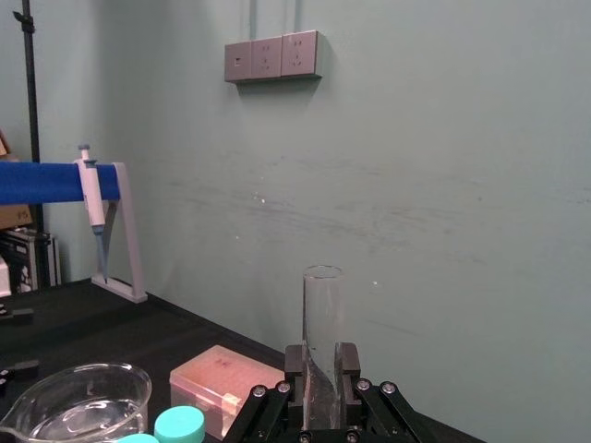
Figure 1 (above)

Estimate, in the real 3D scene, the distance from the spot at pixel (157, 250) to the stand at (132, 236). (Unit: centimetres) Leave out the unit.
50.4
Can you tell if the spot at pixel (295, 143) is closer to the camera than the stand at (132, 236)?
No
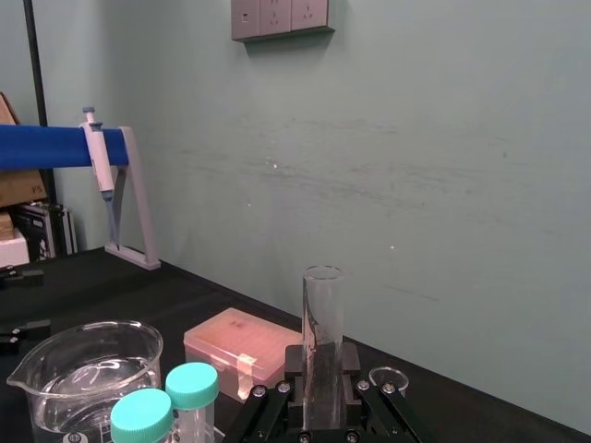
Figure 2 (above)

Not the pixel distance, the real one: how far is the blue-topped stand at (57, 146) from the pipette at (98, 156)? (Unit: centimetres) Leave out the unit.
6.3
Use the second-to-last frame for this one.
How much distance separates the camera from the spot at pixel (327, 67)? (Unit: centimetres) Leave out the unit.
79.1
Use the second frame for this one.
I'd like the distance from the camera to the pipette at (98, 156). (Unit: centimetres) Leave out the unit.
62.8
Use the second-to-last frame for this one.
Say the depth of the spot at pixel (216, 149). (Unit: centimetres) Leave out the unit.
100.6
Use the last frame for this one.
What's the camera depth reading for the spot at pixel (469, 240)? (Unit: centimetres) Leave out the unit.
67.7
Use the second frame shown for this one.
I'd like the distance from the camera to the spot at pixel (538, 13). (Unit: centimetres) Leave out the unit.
55.5
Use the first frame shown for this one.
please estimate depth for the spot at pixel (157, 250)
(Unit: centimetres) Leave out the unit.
121.3
